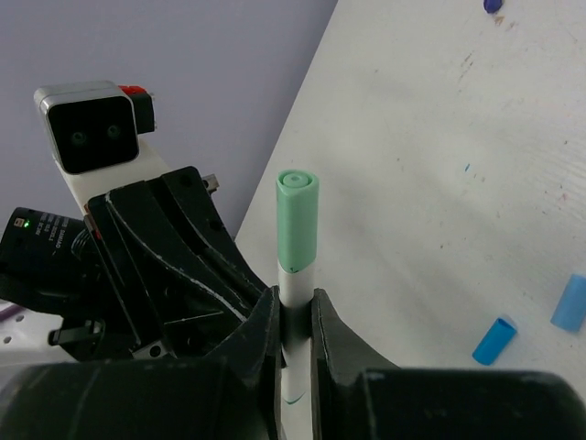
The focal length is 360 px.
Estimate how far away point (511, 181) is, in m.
0.244
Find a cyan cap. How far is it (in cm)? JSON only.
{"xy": [499, 335], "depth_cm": 22.3}
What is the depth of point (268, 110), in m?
0.619
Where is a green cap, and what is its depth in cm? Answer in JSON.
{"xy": [298, 187], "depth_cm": 9.7}
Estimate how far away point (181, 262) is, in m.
0.171
